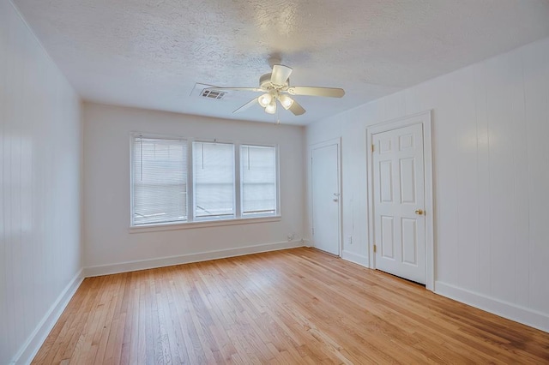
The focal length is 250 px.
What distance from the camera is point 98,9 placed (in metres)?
1.77

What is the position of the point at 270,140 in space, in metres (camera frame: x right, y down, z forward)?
(-0.08, -0.86, 5.15)

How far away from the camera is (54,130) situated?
2.59 metres

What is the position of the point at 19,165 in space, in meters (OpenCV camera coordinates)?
(-1.86, -0.12, 1.86)

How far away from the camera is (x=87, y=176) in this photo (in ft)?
12.2

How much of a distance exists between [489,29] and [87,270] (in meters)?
5.34

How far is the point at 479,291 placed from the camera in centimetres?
264

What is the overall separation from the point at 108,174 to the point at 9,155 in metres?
2.26

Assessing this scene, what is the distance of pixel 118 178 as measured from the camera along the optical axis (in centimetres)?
391

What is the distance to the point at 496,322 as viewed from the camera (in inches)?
92.4

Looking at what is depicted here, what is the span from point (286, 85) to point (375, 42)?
33.2 inches

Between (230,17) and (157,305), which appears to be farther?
(157,305)

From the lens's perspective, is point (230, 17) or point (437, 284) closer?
point (230, 17)

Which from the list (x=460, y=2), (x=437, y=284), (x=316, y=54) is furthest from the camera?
(x=437, y=284)

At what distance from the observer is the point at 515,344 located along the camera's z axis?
2.02 metres

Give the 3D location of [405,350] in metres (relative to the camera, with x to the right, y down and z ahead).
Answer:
(1.01, 1.30, 1.97)

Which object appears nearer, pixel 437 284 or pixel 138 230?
pixel 437 284

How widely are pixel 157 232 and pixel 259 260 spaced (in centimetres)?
175

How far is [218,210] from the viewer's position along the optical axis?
15.3 ft

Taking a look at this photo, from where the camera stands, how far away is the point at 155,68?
8.70ft

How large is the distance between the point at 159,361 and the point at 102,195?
9.23ft

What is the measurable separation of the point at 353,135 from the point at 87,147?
4095 millimetres

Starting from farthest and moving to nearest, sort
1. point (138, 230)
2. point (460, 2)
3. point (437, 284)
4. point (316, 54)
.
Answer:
point (138, 230), point (437, 284), point (316, 54), point (460, 2)
